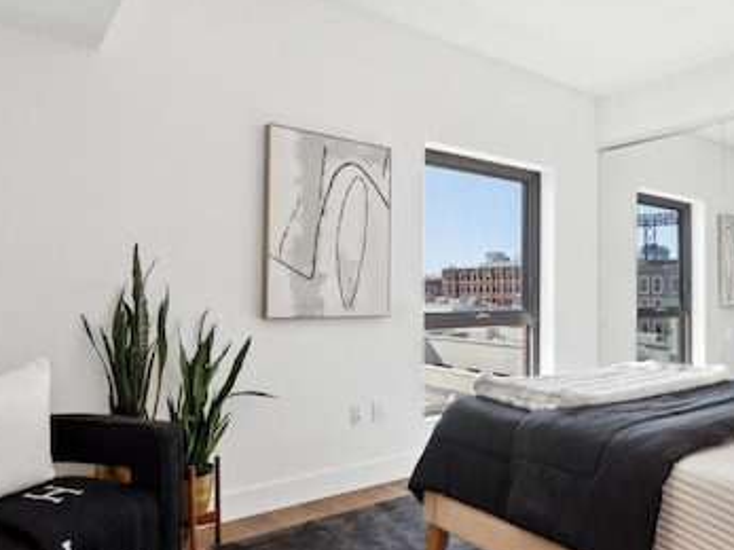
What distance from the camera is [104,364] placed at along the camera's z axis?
2.68m

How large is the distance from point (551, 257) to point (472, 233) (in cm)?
60

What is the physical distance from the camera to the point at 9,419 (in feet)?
6.62

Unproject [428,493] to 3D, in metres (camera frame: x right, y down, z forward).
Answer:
(0.23, 0.81, 2.22)

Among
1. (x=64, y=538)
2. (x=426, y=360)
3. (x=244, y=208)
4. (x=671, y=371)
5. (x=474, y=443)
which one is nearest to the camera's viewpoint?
(x=64, y=538)

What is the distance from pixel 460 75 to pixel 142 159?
1893 millimetres

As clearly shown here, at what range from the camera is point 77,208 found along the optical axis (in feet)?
8.76

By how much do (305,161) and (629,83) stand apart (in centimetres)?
242

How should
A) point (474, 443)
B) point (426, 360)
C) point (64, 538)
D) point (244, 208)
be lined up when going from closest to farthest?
1. point (64, 538)
2. point (474, 443)
3. point (244, 208)
4. point (426, 360)

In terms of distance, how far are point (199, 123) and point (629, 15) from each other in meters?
2.23

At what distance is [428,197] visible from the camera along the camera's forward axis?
3.71 m

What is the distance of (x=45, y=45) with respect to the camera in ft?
8.70

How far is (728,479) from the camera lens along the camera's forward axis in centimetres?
138

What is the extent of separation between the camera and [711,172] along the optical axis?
3559mm

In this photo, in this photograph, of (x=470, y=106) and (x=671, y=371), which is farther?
(x=470, y=106)

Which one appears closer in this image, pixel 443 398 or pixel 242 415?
pixel 242 415

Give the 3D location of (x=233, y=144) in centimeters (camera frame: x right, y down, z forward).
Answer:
(-59, -59, 300)

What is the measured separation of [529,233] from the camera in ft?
13.6

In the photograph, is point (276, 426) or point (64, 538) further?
point (276, 426)

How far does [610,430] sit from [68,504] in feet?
5.22

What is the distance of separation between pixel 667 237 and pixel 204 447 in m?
3.08

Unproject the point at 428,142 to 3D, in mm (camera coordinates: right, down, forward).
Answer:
(376, -760, 3597)

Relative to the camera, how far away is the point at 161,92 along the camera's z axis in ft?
9.36
